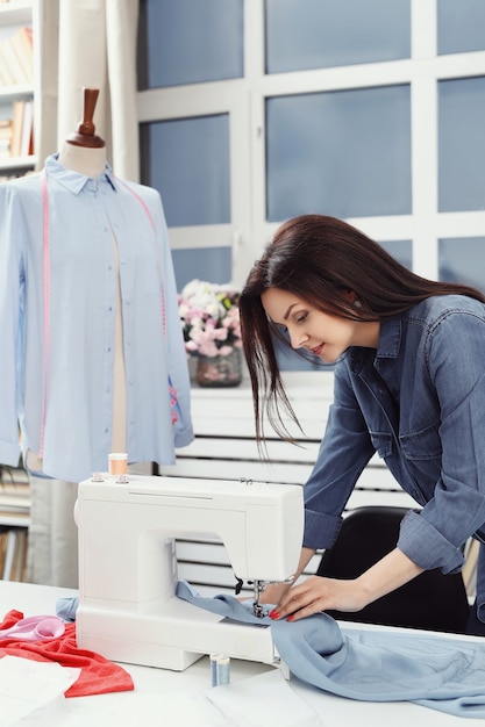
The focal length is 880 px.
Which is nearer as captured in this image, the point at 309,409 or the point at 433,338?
the point at 433,338

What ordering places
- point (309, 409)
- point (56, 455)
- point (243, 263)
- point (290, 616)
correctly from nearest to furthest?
point (290, 616)
point (56, 455)
point (309, 409)
point (243, 263)

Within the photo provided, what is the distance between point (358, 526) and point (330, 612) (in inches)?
8.3

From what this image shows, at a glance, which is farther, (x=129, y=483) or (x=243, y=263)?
(x=243, y=263)

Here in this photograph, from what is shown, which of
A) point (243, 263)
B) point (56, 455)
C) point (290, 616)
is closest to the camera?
point (290, 616)

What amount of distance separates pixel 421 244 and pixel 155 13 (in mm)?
1544

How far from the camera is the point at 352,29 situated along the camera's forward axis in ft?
11.4

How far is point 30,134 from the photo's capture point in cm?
346

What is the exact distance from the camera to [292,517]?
1.39m

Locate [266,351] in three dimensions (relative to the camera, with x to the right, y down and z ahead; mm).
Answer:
(47, -24, 1703)

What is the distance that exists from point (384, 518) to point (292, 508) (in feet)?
2.37

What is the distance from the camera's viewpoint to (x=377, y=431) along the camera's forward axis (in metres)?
1.69

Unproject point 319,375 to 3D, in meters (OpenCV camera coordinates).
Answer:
(0.32, 0.05, 3.60)

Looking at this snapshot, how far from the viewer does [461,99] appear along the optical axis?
11.0ft

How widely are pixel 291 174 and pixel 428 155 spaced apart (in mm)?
571

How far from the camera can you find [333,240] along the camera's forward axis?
148 centimetres

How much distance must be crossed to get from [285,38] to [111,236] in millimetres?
1570

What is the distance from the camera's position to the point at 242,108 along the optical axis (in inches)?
144

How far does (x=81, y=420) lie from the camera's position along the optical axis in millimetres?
2396

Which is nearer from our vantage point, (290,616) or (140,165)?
(290,616)

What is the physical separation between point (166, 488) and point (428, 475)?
1.63 feet

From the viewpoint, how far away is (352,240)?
4.90 feet

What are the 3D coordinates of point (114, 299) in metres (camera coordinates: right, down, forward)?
(-0.36, -0.18, 2.48)
